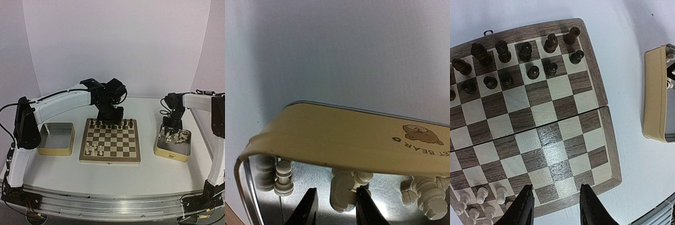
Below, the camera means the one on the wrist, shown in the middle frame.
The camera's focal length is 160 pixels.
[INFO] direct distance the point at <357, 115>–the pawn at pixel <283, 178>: 7.1 centimetres
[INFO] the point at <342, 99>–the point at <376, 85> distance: 2.3 centimetres
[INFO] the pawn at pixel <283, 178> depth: 10.8 centimetres
